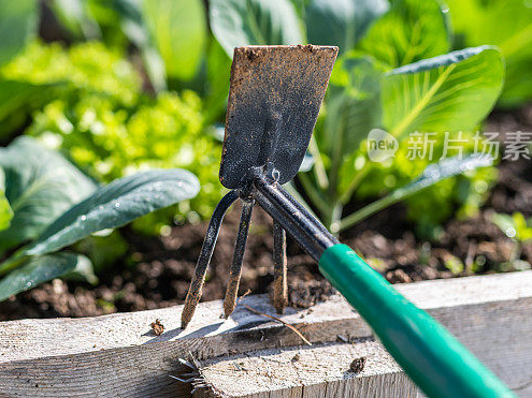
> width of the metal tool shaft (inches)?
0.7 inches
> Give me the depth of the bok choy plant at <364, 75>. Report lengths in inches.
33.4 inches
